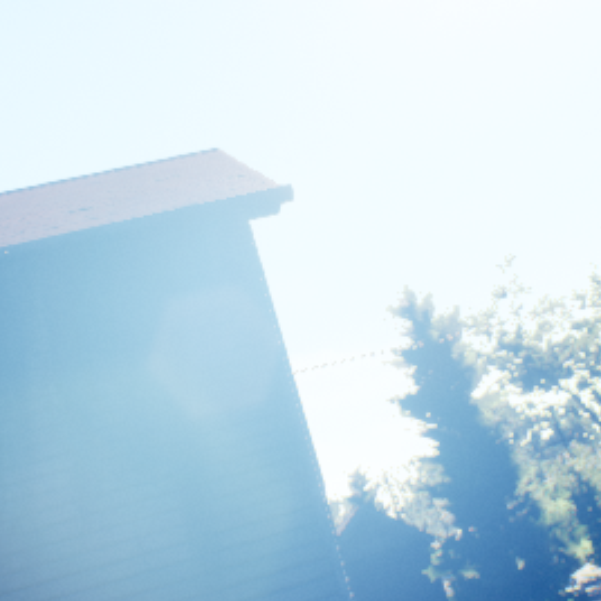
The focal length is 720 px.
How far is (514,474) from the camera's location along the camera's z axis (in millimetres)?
29131

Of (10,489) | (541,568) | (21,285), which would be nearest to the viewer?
(10,489)

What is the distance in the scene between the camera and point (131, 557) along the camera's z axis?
23.8ft

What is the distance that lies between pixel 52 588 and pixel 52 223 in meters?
4.47

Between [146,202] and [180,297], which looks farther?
[146,202]

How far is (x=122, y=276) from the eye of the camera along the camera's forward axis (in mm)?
8392

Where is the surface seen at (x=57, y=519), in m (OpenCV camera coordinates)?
(-2.47, 2.18, 7.35)

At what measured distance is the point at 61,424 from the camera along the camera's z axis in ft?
25.3

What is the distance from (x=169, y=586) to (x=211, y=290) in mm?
3148

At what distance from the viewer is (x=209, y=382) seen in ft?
26.2

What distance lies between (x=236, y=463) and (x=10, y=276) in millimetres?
3437

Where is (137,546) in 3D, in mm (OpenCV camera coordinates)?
(-1639, 2421, 7303)

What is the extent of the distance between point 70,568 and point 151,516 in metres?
0.89

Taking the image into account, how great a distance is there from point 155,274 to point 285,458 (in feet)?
8.54

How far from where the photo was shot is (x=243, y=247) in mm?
8635

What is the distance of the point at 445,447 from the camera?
30519 mm

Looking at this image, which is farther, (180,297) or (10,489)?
(180,297)

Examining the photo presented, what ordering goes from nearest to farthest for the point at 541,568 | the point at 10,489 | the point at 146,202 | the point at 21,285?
the point at 10,489, the point at 21,285, the point at 146,202, the point at 541,568

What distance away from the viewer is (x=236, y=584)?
23.7 feet

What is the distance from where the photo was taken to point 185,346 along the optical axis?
8117mm

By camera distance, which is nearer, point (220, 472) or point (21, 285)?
point (220, 472)

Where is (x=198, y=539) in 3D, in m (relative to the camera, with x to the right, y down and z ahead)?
(-1.04, 2.37, 7.36)

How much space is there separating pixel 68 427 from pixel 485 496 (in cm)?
2411
